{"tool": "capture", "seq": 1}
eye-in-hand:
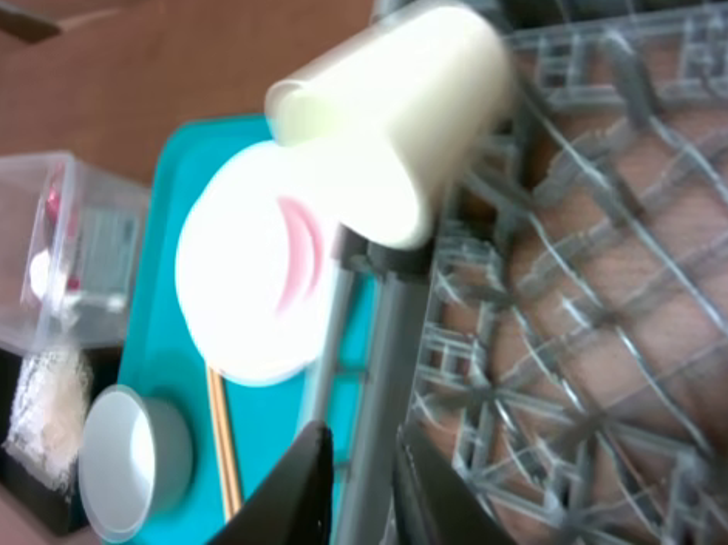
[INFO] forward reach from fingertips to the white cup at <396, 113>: 11.1 centimetres
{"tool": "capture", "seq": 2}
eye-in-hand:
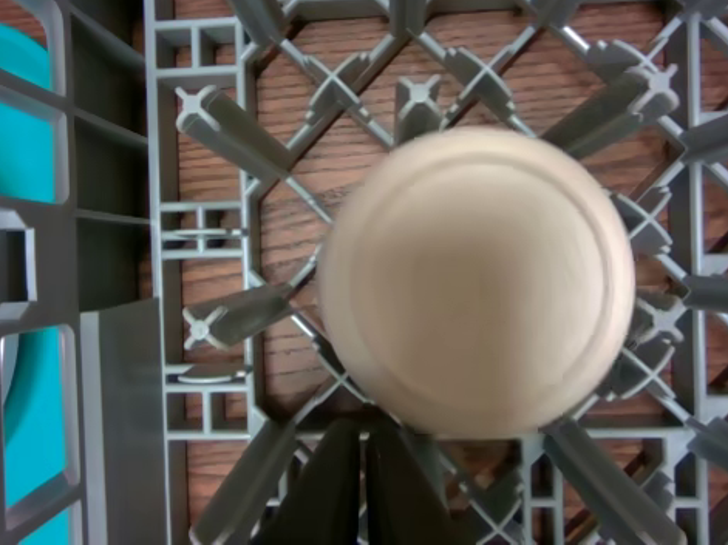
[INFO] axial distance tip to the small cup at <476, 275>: 0.6 centimetres
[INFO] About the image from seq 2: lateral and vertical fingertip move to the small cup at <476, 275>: right 2.0 centimetres, then up 3.4 centimetres
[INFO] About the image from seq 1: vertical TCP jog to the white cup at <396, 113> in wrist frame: up 4.6 centimetres
